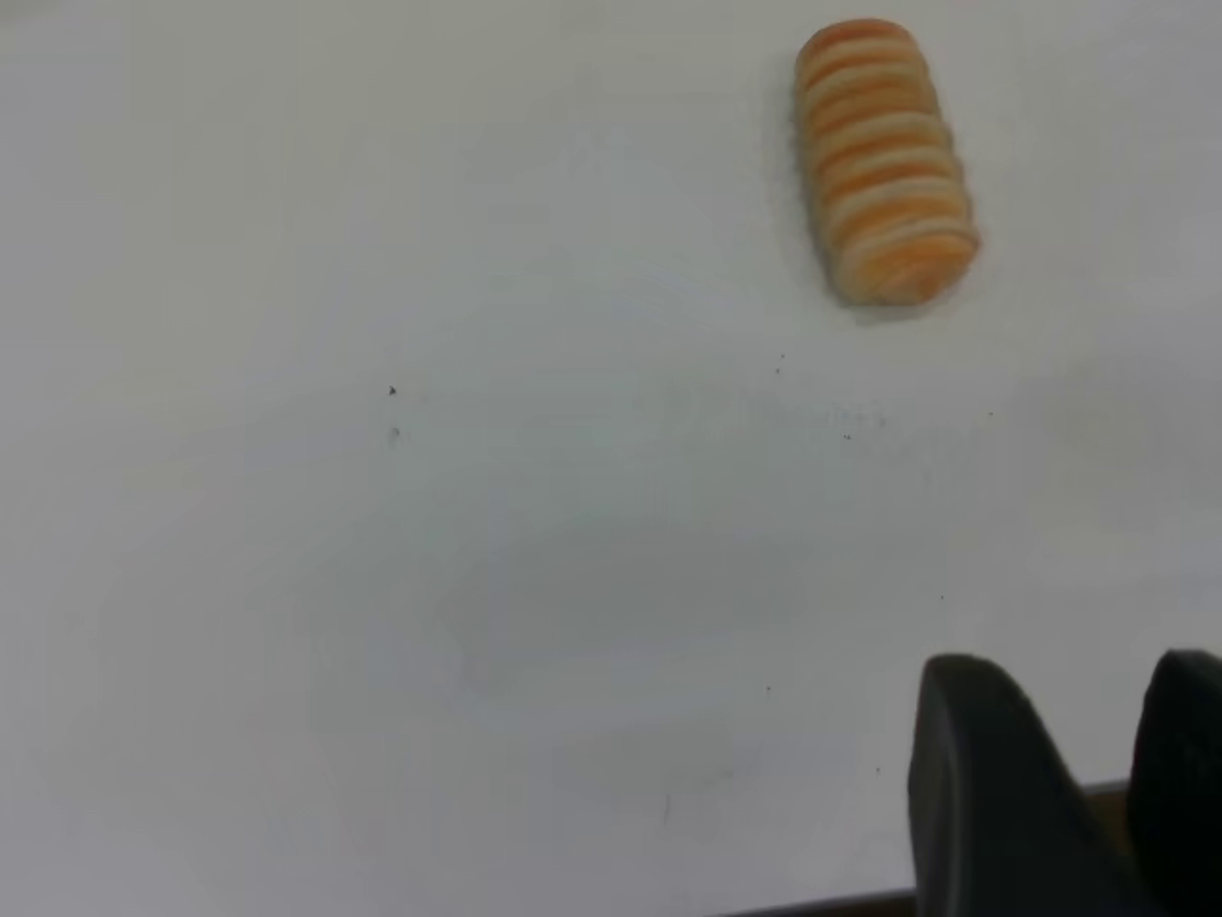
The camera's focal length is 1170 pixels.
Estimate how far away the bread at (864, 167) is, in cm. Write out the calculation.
Real span ≈ 6.3 cm
Edge pixels: (806, 183), (954, 144)
Span in the image = √((954 − 806)² + (183 − 144)²) = 153 px
Distance = focal length × real span / span in the image = 1170 × 6.3 / 153 = 48.2 cm
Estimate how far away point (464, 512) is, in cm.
47.1
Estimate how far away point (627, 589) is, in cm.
45.1
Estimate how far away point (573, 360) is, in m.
0.501
